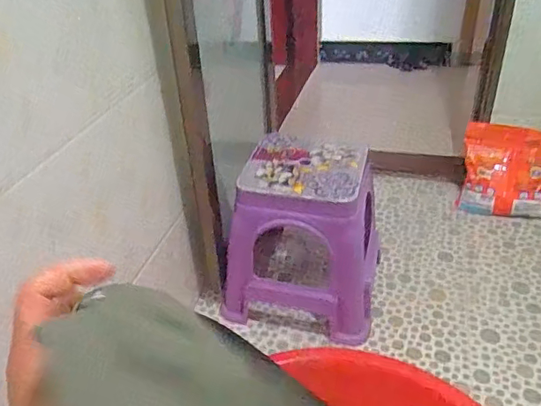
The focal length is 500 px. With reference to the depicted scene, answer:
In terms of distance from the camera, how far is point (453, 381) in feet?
3.194

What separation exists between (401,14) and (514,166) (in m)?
1.091

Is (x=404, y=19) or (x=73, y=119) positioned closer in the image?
(x=73, y=119)

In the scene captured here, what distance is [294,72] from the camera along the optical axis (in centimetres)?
235.7

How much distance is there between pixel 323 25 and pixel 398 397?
1841 millimetres

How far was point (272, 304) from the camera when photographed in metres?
1.140

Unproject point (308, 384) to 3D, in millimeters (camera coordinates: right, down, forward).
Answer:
(64, 307, 847)

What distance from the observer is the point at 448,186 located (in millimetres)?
1481

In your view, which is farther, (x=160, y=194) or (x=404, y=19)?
(x=404, y=19)

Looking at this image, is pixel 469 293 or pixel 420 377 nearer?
pixel 420 377

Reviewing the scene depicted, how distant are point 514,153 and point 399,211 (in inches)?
12.83

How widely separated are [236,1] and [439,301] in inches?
31.83

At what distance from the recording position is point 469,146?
4.517 ft

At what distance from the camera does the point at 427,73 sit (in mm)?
2166

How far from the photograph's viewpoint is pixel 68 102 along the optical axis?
66.3 centimetres

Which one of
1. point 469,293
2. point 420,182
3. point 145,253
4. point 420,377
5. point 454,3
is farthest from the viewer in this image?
point 454,3

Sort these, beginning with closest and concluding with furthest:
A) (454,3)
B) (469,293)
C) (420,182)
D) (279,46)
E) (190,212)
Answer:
(190,212), (469,293), (420,182), (454,3), (279,46)

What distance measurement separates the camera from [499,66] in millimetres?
1274

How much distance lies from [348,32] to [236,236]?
154.8cm

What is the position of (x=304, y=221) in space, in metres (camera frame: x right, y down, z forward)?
(0.066, 0.036, 0.991)

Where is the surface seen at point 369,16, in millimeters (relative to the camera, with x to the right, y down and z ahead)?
(432, -818, 2200)

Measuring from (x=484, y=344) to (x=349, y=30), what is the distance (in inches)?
63.32

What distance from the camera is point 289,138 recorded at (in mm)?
1101
